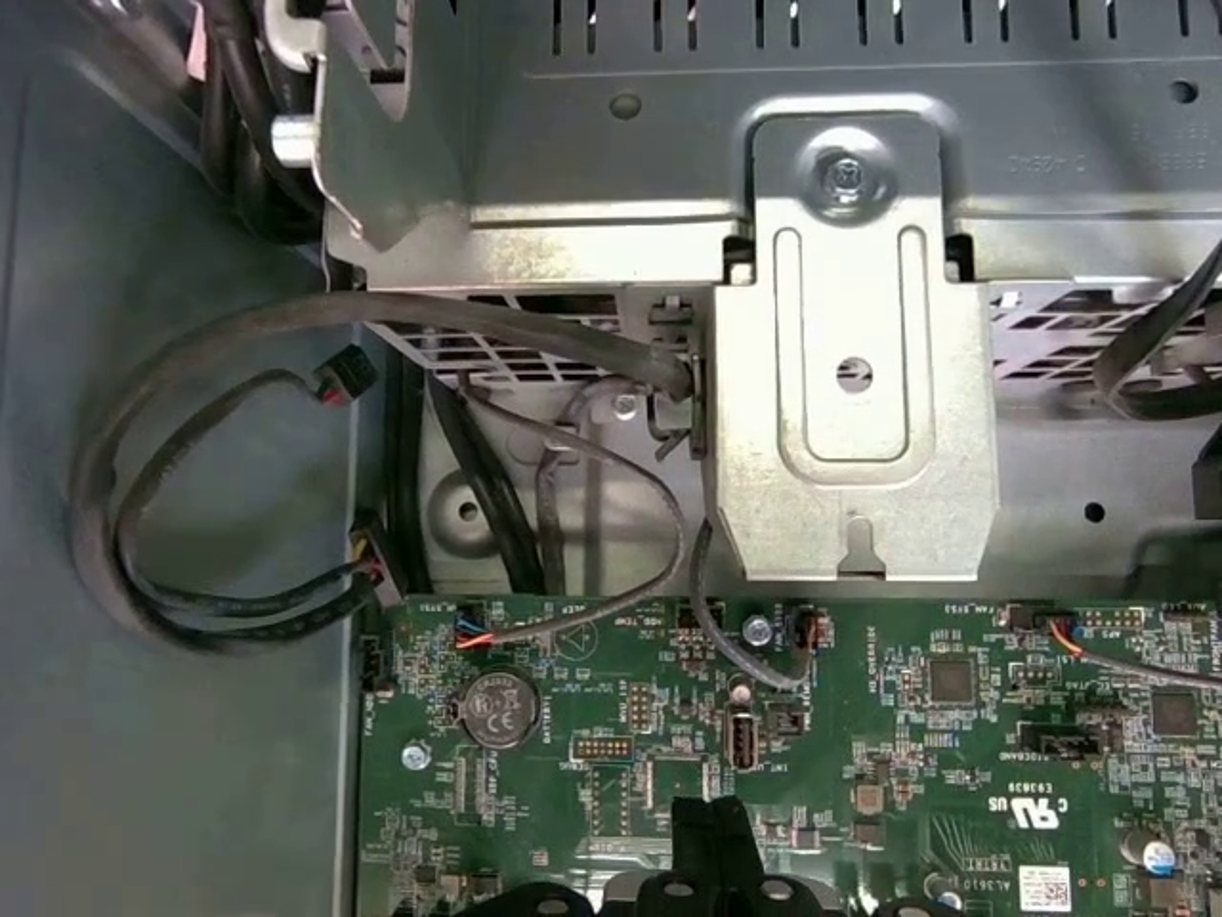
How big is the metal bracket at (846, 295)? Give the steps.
Physical size ≈ 6.9 cm
Edge pixels: (839, 117), (856, 529)
Size in the image = sqrt((856 - 839)^2 + (529 - 117)^2) = 412 px
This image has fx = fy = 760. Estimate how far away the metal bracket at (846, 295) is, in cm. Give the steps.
Distance = focal length * physical size / size in the image = 760 * 6.9 / 412 = 12.7 cm
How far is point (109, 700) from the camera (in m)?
0.124
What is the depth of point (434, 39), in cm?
11.0
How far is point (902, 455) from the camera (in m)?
0.124
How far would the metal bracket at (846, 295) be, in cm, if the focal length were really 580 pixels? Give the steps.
Distance = focal length * physical size / size in the image = 580 * 6.9 / 412 = 9.7 cm
